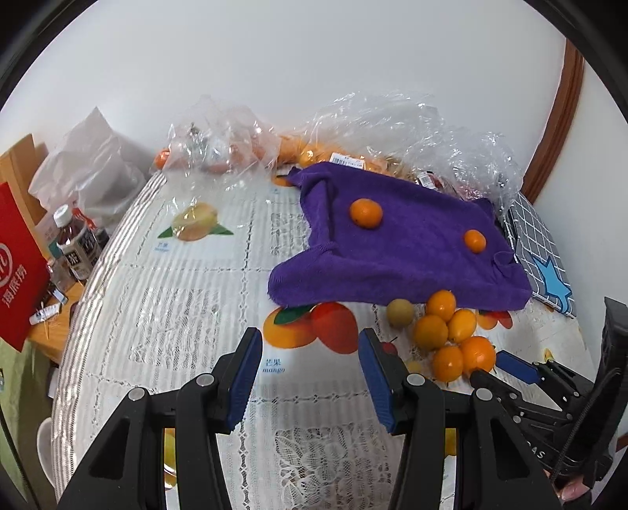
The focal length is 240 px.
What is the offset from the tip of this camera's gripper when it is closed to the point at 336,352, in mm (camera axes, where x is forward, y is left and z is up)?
(59, -22, -31)

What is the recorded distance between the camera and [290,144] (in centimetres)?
38.3

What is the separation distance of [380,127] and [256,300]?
1.290 feet

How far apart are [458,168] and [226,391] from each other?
1.739ft

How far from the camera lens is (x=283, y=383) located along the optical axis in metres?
0.166

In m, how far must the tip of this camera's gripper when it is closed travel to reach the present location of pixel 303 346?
0.063

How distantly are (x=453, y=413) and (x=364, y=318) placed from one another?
0.155 m

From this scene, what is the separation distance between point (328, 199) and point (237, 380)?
249mm

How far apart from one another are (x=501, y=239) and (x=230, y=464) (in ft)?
1.582

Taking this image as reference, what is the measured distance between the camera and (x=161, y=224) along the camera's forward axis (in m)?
0.245

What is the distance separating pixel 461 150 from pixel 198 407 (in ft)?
1.787

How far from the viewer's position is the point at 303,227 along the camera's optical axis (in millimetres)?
284

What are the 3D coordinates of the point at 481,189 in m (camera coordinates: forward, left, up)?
(0.383, -0.351, 0.169)

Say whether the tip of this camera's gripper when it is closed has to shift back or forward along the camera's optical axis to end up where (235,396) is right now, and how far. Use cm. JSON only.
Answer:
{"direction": "back", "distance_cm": 5.8}

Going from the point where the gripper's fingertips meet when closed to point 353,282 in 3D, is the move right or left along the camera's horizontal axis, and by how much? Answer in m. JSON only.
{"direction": "right", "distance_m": 0.038}

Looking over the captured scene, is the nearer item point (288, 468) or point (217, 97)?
point (288, 468)

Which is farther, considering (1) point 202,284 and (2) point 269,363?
(1) point 202,284

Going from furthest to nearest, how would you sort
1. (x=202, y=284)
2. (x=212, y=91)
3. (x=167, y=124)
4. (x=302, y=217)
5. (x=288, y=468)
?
(x=167, y=124), (x=212, y=91), (x=302, y=217), (x=202, y=284), (x=288, y=468)

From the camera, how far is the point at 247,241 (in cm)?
25.2

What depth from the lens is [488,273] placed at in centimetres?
29.5

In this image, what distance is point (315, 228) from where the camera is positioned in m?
0.248

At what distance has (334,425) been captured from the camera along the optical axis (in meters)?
0.150

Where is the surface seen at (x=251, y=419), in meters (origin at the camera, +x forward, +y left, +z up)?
(0.143, 0.041, -0.104)

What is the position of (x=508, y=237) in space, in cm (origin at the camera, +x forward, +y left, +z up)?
(35.4, -39.2, 6.8)

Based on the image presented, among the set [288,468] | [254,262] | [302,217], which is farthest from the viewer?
[302,217]

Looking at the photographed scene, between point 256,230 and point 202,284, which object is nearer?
point 202,284

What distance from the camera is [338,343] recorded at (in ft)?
0.640
